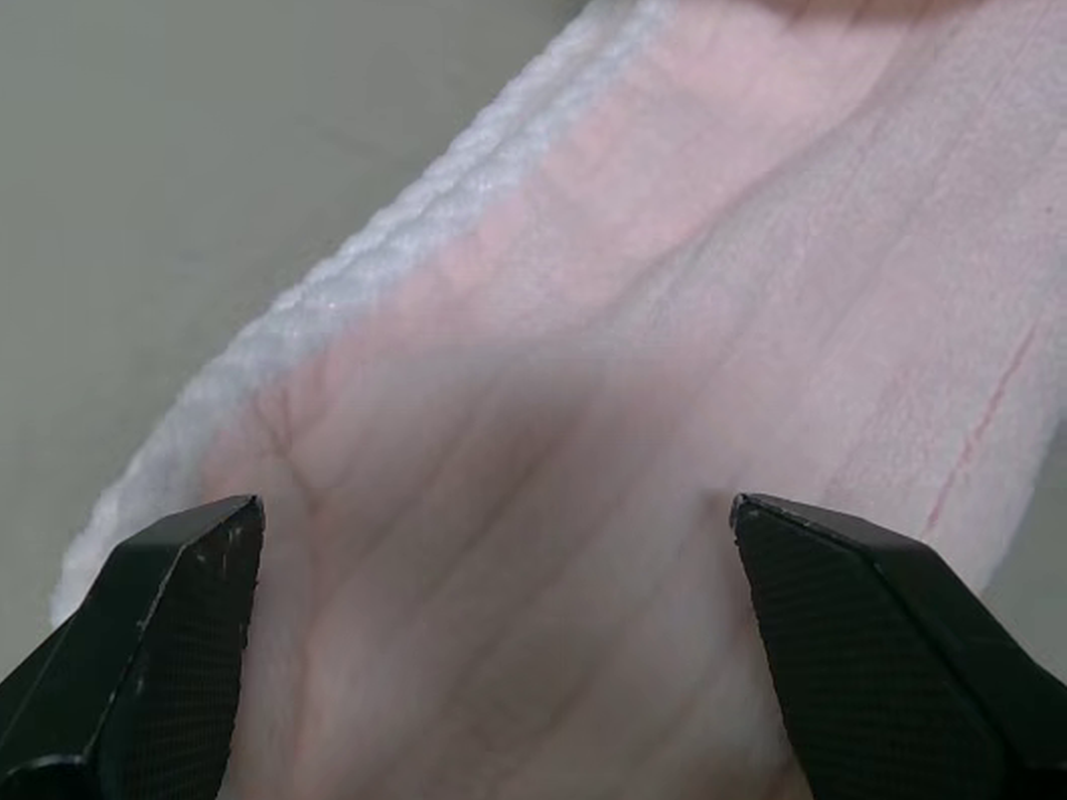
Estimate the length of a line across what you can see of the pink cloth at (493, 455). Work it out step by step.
True span ≈ 12.7 cm
Edge pixels: (145, 455), (1041, 455)
Span in the image = 1041 − 145 = 896 px
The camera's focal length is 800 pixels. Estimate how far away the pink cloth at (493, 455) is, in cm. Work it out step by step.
Distance from the camera = focal length × true span ÷ span in the image = 800 × 12.7 ÷ 896 = 11.3 cm
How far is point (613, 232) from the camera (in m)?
0.132
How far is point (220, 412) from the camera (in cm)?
11.7
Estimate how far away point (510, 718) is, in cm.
9.2
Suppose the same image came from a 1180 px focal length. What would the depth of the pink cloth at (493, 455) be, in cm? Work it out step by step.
Distance from the camera = focal length × true span ÷ span in the image = 1180 × 12.7 ÷ 896 = 16.7 cm
